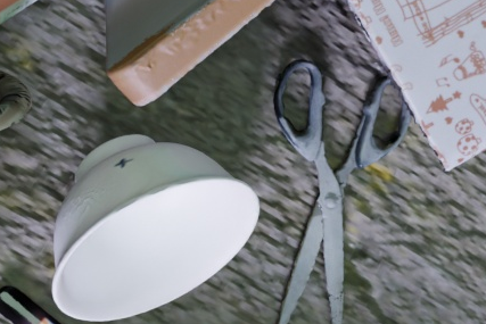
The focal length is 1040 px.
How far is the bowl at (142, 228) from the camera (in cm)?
57.2
